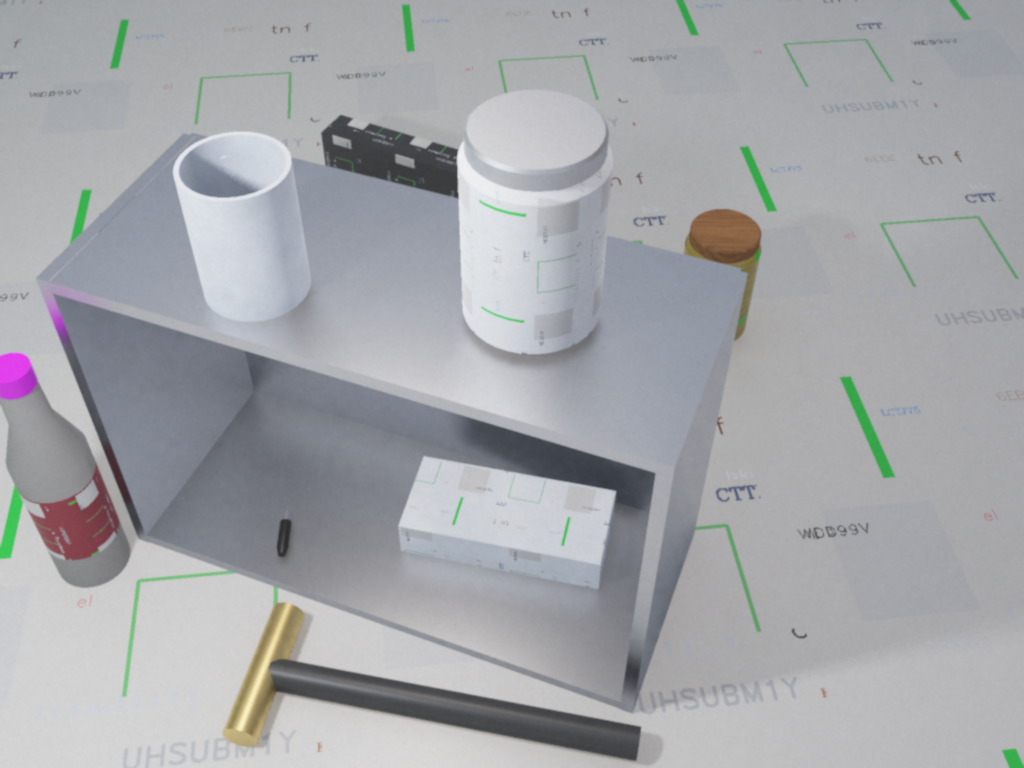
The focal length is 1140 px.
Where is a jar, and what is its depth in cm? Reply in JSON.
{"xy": [533, 219], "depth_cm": 63.4}
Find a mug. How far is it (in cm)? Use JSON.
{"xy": [244, 230], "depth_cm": 68.5}
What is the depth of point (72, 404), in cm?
108.8
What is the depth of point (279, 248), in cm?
70.7
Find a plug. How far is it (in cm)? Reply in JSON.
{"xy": [284, 535], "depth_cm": 96.0}
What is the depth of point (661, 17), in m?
1.593
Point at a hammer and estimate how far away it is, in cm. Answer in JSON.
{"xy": [404, 700], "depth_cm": 85.3}
